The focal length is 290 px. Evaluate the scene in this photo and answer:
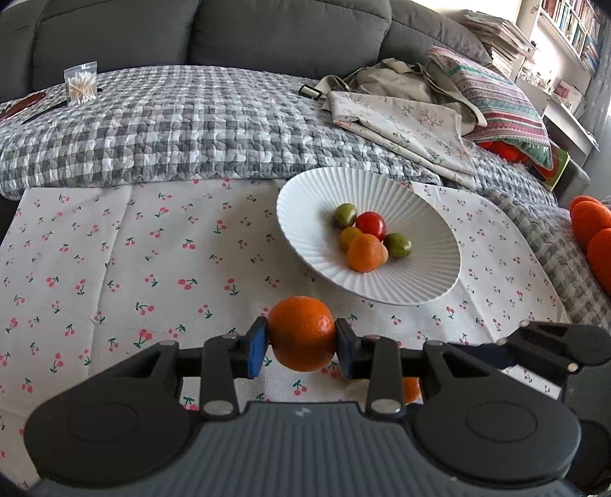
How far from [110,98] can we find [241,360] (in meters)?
0.523

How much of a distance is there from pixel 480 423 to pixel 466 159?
57.1 cm

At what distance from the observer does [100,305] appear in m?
0.208

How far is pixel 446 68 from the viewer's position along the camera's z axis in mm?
576

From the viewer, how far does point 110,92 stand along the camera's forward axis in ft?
1.307

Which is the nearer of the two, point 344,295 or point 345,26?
point 344,295

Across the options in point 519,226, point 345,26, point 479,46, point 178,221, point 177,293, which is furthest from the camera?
point 479,46

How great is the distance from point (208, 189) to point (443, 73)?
0.708m

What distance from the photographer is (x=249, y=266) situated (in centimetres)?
27.4

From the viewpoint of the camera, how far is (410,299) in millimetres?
236

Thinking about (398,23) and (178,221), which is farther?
(398,23)

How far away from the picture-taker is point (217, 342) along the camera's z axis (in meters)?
0.097

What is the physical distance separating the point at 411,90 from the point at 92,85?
2.334 feet

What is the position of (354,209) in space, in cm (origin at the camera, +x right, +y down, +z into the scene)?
(6.1, -5.4, 32.0)

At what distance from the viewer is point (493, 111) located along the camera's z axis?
0.518 m

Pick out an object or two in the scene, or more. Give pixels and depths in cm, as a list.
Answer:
- red tomato (370, 226): 30.7 cm
- cherry-print cloth (115, 249): 25.3 cm
- orange mandarin (302, 333): 12.8 cm
- white ribbed bowl (420, 214): 34.5 cm

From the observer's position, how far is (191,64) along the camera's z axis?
64.9 centimetres

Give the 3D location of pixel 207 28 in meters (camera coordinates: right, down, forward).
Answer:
(-0.269, -0.652, 0.586)
